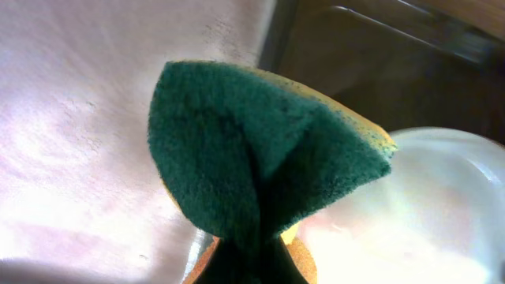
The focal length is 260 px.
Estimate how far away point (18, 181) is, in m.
0.147
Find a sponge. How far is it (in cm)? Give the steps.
Pixel: (263, 150)
Edge pixels: (161, 73), (311, 212)
Apparent size = √((311 − 161)² + (212 − 73)²) = 205 px
Actual size ≈ 6.3 cm
Depth = focal length × actual size ÷ apparent size = 260 × 6.3 ÷ 205 = 8.0 cm
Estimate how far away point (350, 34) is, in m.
0.176
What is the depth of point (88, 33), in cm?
14.6
